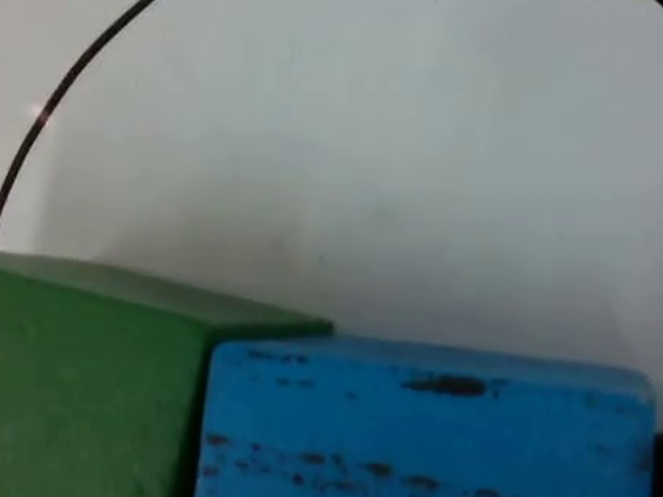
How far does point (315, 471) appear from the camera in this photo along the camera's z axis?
0.114 metres

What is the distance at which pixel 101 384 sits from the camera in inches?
4.95

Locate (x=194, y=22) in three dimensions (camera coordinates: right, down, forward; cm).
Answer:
(-2.7, -4.5, 18.8)

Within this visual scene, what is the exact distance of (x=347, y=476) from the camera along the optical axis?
0.113 meters

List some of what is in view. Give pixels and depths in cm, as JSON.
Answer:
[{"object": "green cube", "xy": [13, 420], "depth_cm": 12.9}, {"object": "blue cube", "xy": [415, 466], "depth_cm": 11.1}]

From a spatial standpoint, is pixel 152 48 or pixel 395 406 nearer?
pixel 395 406

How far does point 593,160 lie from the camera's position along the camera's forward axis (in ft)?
0.531

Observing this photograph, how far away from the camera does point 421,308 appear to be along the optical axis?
16.7 cm

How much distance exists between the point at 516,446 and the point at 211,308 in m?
0.054

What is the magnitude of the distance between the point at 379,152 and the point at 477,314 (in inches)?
1.37

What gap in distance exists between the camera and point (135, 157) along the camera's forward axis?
18.8 centimetres

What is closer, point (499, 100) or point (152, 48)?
point (499, 100)

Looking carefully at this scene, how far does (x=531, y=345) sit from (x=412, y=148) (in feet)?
0.136

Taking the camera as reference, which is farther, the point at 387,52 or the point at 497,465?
the point at 387,52

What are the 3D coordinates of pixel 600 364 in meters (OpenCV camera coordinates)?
(0.045, 0.019, 0.157)

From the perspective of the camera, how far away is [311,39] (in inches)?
7.10

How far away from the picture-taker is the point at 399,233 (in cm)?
17.0

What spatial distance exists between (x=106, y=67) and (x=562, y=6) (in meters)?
0.090
